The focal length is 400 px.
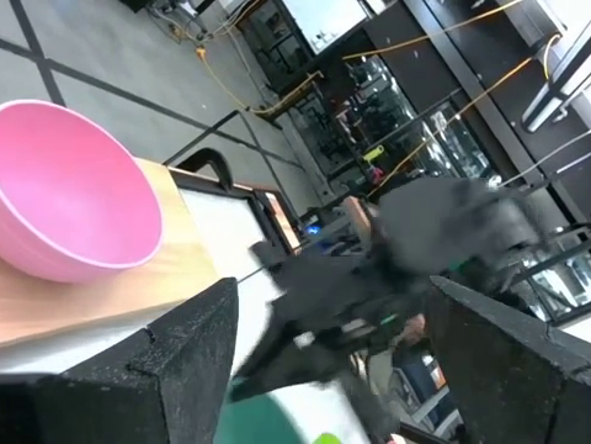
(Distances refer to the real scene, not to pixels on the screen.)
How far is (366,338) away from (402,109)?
3804mm

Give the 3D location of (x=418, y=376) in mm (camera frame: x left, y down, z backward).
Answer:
(-714, 900, -2303)

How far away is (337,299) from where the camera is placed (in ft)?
0.831

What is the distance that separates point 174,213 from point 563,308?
15.677 ft

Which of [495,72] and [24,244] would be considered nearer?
[24,244]

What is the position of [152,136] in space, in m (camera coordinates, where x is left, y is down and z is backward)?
(0.766, -0.457, -2.131)

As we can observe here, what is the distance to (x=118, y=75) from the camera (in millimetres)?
2159

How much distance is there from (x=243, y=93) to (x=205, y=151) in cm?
335.1

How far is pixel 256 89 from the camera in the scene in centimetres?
426.5

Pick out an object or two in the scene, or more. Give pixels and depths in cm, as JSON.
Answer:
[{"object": "pink bowl", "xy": [59, 191], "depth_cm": 33.9}]

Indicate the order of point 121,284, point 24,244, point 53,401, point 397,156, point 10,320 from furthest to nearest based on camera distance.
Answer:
point 397,156 > point 121,284 > point 10,320 > point 24,244 > point 53,401

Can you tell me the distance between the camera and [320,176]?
4156 millimetres

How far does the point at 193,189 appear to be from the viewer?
2.194ft

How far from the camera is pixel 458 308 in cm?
8.5

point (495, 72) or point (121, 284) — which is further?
point (495, 72)

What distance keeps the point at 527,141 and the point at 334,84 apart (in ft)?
6.681

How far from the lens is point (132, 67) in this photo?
235.3 cm

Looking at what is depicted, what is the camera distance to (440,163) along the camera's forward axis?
3.841 metres
